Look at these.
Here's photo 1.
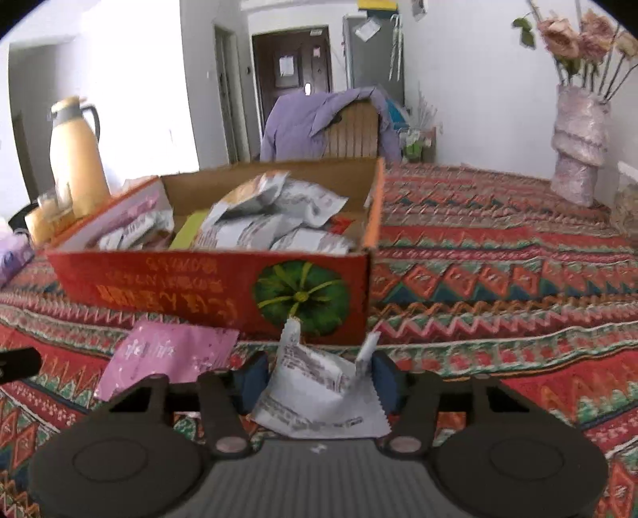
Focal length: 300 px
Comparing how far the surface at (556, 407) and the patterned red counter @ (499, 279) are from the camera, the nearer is the surface at (556, 407).
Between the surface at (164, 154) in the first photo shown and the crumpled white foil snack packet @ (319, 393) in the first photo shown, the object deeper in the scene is the surface at (164, 154) in the first photo shown.
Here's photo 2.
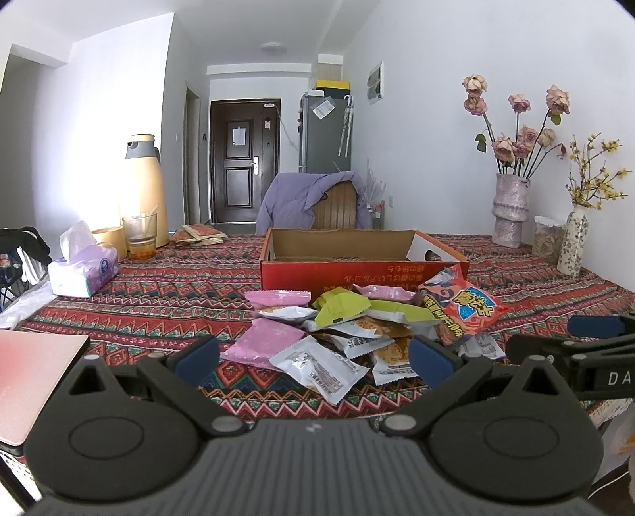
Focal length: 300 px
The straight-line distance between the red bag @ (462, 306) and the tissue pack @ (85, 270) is 572 millimeters.
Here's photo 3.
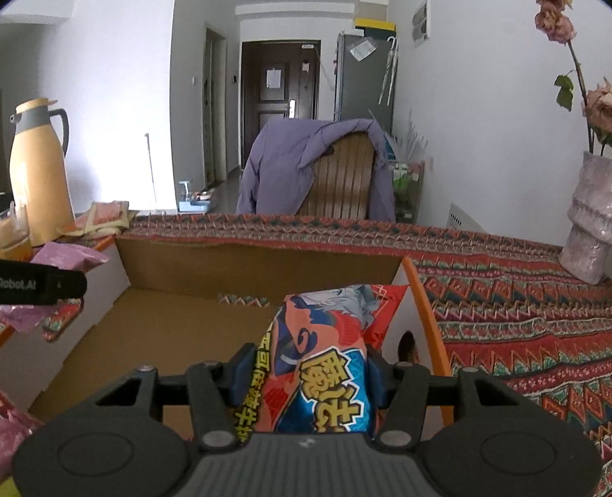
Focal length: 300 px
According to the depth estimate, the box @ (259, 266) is 304 millimeters from the camera.
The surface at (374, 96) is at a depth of 2565 millimeters.
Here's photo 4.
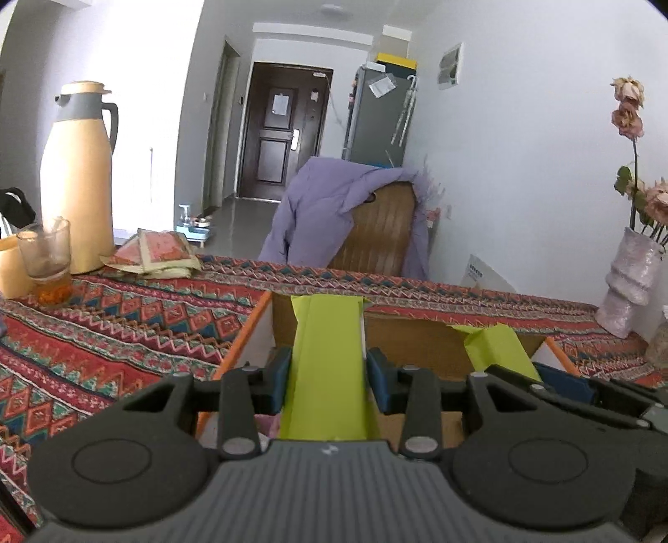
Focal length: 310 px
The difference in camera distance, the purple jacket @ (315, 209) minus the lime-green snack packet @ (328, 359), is 914 millimeters.
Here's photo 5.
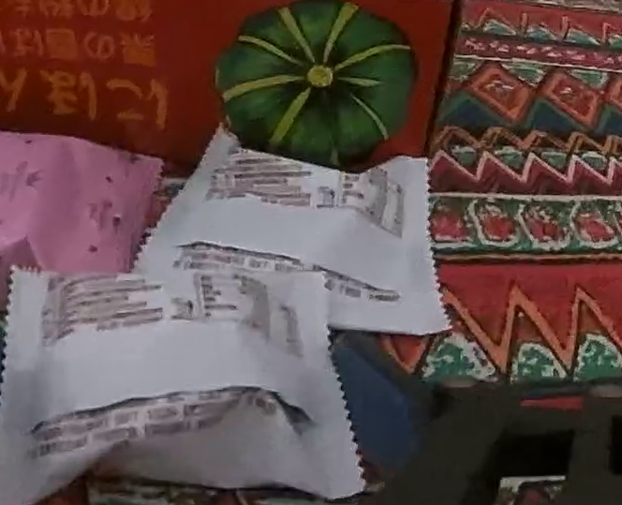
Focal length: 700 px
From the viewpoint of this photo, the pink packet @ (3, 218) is 171 millimeters away.
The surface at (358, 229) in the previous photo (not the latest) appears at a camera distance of 1079 millimeters.
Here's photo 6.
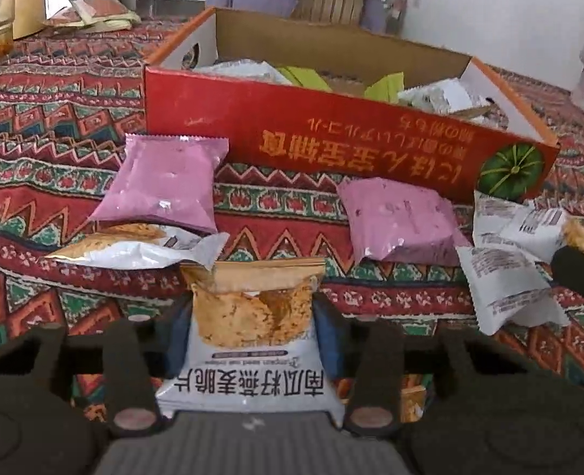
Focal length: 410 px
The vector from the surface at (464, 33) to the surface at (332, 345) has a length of 1600 millimeters.
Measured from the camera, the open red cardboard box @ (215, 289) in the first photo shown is 177 millimeters away.
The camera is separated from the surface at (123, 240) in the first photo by 244 millimeters.
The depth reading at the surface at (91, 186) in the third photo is 2511 millimeters.
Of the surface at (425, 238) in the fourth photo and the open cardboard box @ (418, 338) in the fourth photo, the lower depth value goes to the open cardboard box @ (418, 338) in the fourth photo.
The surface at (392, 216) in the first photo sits 347 millimeters from the camera.
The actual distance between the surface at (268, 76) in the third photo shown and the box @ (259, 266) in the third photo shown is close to 4545 millimeters.
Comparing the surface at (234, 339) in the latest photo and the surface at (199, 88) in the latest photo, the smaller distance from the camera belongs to the surface at (234, 339) in the latest photo.
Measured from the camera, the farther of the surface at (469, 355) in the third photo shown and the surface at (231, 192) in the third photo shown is the surface at (231, 192) in the third photo shown.
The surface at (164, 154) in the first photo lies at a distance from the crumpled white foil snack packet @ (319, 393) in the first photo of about 3020 millimeters.
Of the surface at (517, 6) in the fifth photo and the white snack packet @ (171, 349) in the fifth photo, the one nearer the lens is the white snack packet @ (171, 349) in the fifth photo.
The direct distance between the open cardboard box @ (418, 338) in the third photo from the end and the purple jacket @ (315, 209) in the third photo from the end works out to 809 millimeters.
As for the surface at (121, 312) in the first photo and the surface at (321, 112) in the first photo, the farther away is the surface at (321, 112) in the first photo.
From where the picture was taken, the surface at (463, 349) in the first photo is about 175 millimeters away.
